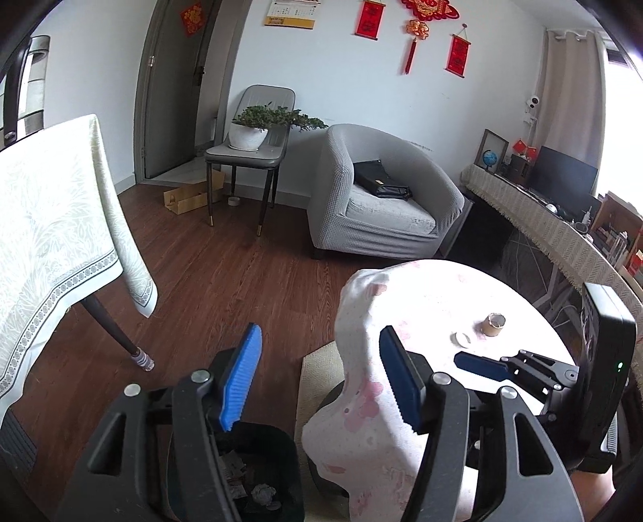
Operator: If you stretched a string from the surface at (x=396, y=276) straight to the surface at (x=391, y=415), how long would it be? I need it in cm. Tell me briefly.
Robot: Close to 22 cm.
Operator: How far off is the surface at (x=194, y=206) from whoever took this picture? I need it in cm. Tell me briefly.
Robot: 143 cm from the camera.
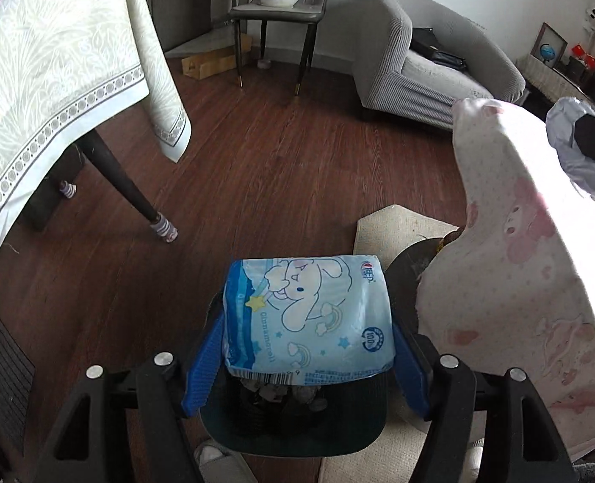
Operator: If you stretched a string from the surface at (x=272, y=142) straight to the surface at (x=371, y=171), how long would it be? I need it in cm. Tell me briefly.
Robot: Close to 38 cm.
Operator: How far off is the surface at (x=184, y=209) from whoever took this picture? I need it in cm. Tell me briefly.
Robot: 71 cm from the camera.
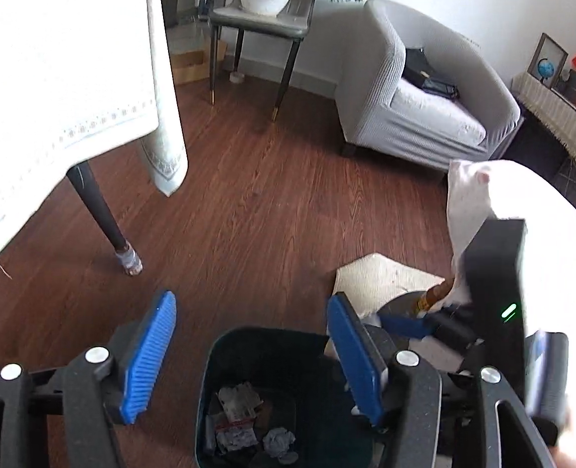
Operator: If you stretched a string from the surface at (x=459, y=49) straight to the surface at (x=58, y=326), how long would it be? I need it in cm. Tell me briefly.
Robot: Close to 187 cm.
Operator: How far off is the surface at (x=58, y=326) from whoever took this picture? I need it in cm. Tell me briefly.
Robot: 53 cm from the camera.
